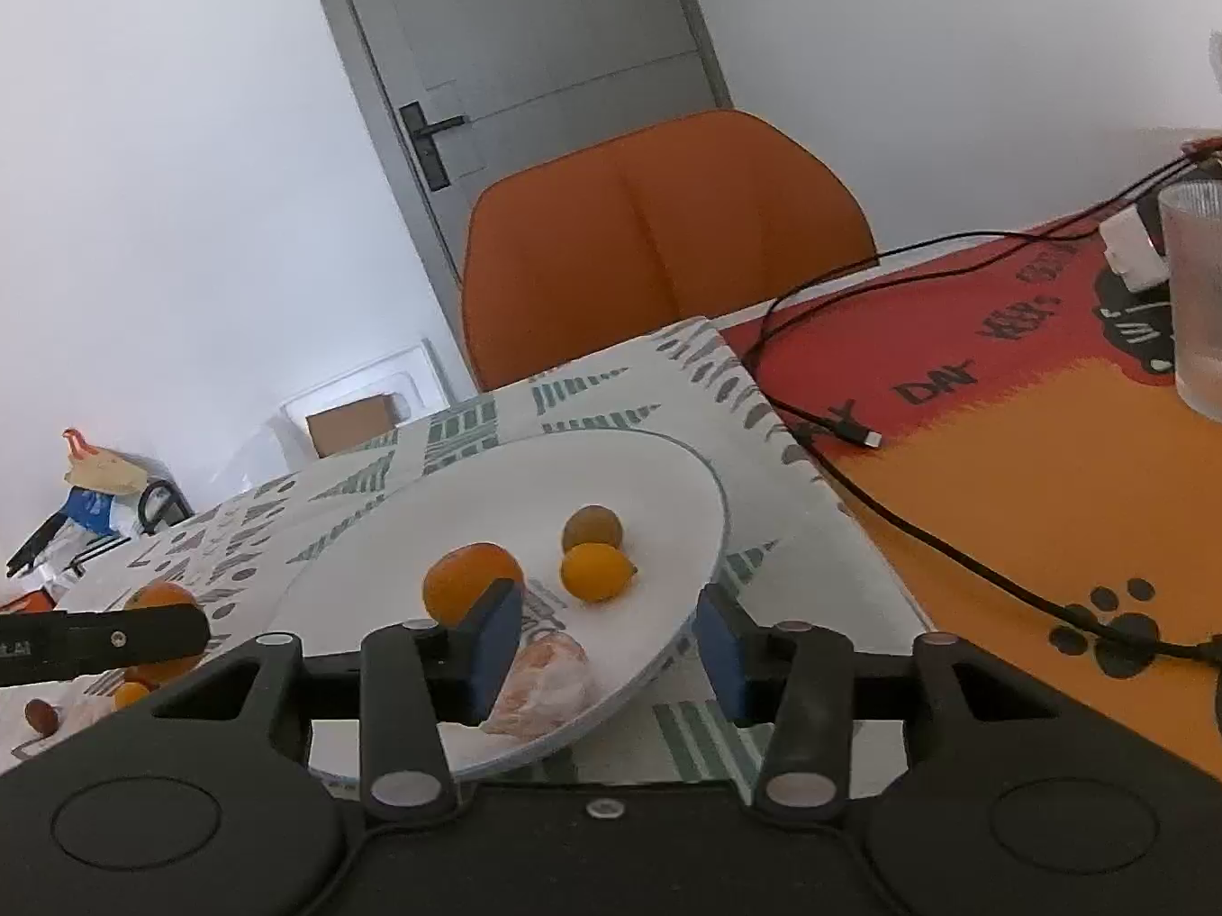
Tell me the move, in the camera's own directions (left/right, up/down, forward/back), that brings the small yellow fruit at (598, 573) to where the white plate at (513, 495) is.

4.3 cm to the left; 2.4 cm up; 7.1 cm forward.

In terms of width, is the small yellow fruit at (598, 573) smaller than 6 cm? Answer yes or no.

Yes.

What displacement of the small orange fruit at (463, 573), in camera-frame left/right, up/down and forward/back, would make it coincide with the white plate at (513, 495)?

1.1 cm to the right; 2.5 cm up; 7.2 cm forward.

